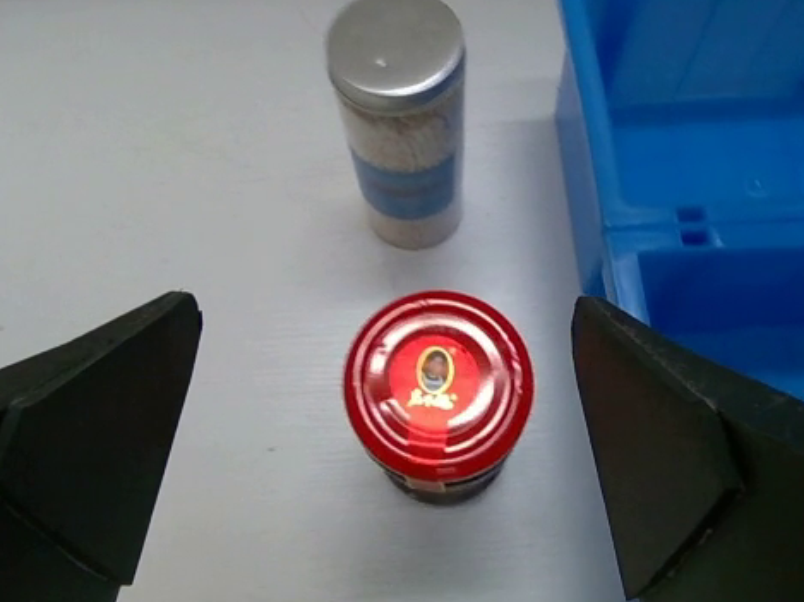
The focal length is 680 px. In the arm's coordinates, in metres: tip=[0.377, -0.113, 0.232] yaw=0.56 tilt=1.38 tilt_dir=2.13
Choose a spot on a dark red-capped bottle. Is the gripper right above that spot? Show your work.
Dark red-capped bottle: at (438, 391)
Spot straight below the gripper: (397, 406)
Gap right in the picture ~ 0.013 m
Gap up in the picture ~ 0.005 m
Picture right, in the arm's axes = (cos(yaw), sin(yaw)) = (cos(0.56), sin(0.56)) = (0.847, 0.531)
Picture up, in the arm's axes = (-sin(yaw), cos(yaw)) = (-0.531, 0.847)
Move = gap right * picture right + gap up * picture up = 0.013 * (0.847, 0.531) + 0.005 * (-0.531, 0.847) = (0.008, 0.011) m
New position = tip + move = (0.377, -0.113) + (0.008, 0.011) = (0.385, -0.102) m
Distance to move = sqrt(0.008**2 + 0.011**2) = 0.014 m
Lined up (within 0.02 m)? 0.014 < 0.02, so yes
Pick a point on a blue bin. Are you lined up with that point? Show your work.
Blue bin: at (762, 23)
Spot straight below the gripper: (397, 406)
Gap right in the picture ~ 0.196 m
Gap up in the picture ~ 0.221 m
Picture right, in the arm's axes = (cos(yaw), sin(yaw)) = (cos(0.56), sin(0.56)) = (0.847, 0.531)
Picture up, in the arm's axes = (-sin(yaw), cos(yaw)) = (-0.531, 0.847)
Move = gap right * picture right + gap up * picture up = 0.196 * (0.847, 0.531) + 0.221 * (-0.531, 0.847) = (0.049, 0.291) m
New position = tip + move = (0.377, -0.113) + (0.049, 0.291) = (0.426, 0.178) m
Distance to move = sqrt(0.049**2 + 0.291**2) = 0.295 m
Lined up (within 0.02 m)? 0.295 >= 0.02, so no
